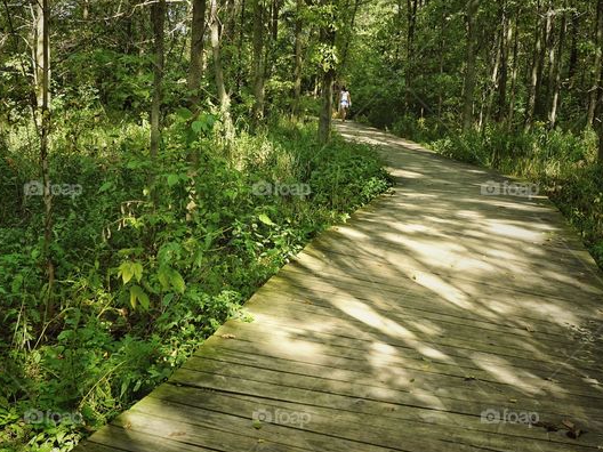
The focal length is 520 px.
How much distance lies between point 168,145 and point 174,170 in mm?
392

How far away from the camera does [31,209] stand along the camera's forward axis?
7.66 meters

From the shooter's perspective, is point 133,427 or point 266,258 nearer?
point 133,427

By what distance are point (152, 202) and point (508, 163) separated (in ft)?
38.3

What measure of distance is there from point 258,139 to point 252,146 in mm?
652

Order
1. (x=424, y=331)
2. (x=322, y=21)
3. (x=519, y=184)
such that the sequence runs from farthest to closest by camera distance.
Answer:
(x=519, y=184) > (x=322, y=21) > (x=424, y=331)

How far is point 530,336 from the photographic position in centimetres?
485

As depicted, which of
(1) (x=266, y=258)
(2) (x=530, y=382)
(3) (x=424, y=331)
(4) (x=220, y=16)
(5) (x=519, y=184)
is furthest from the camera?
(4) (x=220, y=16)

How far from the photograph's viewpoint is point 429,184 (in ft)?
38.0

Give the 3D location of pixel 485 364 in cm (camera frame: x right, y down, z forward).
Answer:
(145, 110, 429)

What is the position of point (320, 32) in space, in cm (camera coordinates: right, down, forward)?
(37, -415, 1108)

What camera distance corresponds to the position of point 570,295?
5.84 metres

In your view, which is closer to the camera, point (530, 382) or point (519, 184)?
point (530, 382)

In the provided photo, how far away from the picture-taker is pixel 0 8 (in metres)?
15.3

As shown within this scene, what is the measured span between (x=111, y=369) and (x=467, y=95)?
1783cm

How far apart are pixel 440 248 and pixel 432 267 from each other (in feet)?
2.68

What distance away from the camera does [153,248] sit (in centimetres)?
487

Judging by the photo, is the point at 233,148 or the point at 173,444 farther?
the point at 233,148

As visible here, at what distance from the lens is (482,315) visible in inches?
206

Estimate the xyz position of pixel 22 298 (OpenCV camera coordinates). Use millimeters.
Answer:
(-2639, 681, 4708)

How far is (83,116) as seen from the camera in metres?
10.0

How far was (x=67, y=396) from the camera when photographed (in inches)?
135

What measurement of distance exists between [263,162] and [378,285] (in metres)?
4.78
